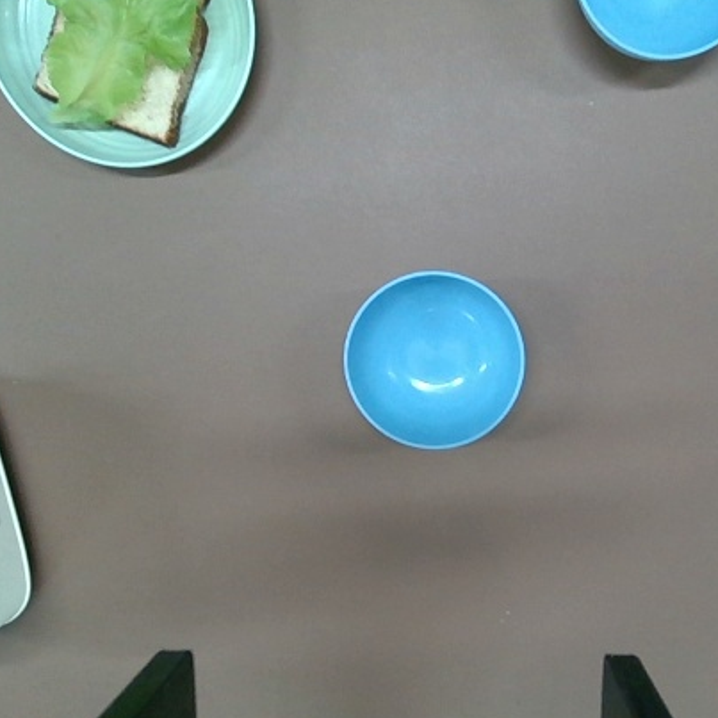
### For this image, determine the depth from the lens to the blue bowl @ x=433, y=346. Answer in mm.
Depth: 547 millimetres.

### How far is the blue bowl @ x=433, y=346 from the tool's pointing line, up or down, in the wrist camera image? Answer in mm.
Just 77 millimetres up.

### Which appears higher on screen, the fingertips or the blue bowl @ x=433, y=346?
In the photo, the blue bowl @ x=433, y=346 appears higher than the fingertips.

